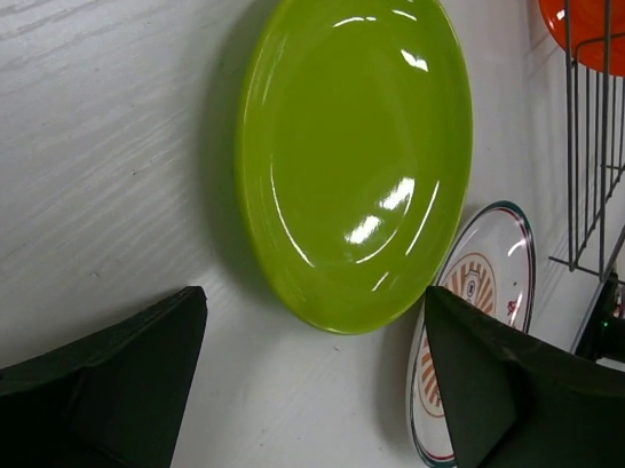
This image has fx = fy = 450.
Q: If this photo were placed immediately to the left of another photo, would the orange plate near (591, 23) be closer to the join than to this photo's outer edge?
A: Yes
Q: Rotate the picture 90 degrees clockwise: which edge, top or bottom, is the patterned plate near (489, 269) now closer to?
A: Bottom
